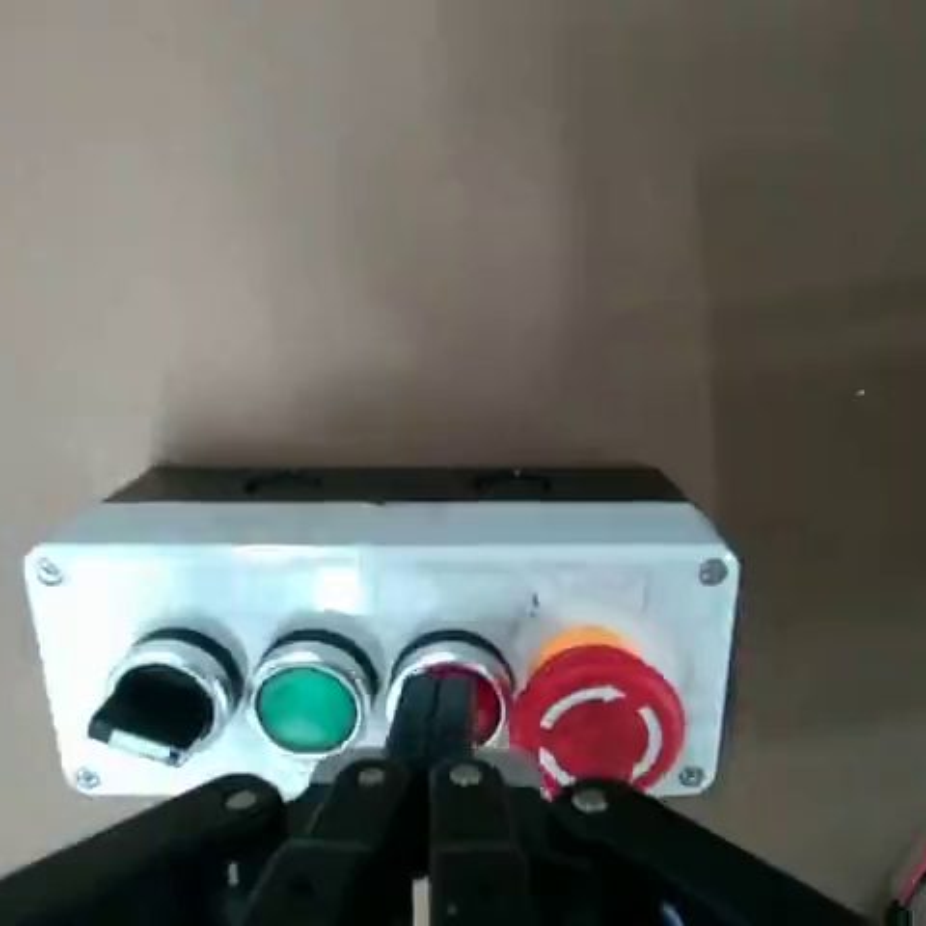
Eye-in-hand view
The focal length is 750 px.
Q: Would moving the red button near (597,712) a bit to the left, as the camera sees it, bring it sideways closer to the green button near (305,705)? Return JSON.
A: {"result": "yes"}
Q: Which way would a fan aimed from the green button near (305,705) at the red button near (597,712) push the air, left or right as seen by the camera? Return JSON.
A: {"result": "right"}
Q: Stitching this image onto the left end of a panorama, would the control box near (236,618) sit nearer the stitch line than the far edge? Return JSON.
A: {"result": "no"}
